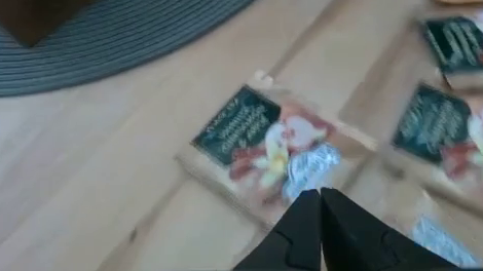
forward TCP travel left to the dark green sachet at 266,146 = 0.053 m
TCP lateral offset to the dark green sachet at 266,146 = 0.019 m to the left
